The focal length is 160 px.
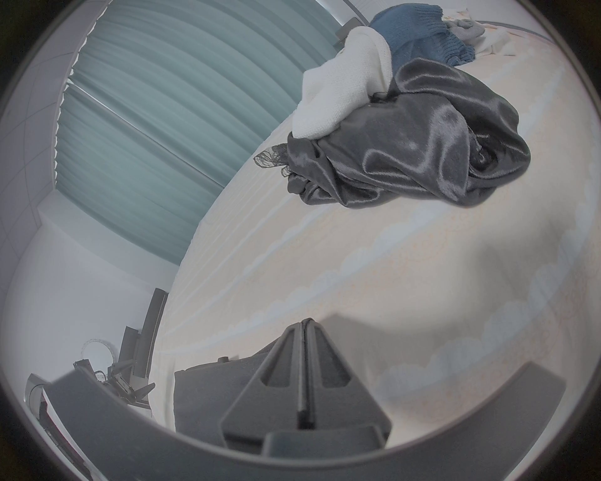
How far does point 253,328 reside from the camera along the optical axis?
151 millimetres

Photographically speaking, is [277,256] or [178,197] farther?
[178,197]

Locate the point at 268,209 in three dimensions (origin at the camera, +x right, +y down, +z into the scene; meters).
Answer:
(-0.053, -0.052, 0.267)

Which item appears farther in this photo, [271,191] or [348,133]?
[271,191]

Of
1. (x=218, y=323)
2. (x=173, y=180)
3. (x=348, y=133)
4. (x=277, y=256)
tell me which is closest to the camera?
(x=348, y=133)

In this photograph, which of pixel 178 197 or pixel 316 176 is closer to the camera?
pixel 316 176

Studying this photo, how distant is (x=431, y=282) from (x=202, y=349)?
31.4cm

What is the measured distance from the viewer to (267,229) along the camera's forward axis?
23.3 centimetres

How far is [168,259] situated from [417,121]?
2891 millimetres

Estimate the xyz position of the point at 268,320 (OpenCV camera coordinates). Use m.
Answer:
(-0.029, 0.075, 0.141)

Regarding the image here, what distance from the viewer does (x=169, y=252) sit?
195.2cm

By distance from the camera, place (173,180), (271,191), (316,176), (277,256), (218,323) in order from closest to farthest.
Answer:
(316,176) → (277,256) → (218,323) → (271,191) → (173,180)

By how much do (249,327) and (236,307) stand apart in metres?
0.047

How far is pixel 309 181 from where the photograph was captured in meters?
0.170

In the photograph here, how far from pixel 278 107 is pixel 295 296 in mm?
1430

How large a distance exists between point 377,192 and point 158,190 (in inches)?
79.22

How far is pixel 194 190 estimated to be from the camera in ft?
4.652

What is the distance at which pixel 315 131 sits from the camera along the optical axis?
0.511 ft

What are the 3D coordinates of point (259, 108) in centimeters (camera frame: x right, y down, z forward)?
(-31.5, -103.0, 103.1)

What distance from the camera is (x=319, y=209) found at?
0.550 ft

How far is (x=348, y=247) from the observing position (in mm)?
120

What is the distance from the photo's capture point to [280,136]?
0.579 metres

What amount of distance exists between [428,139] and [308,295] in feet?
0.442
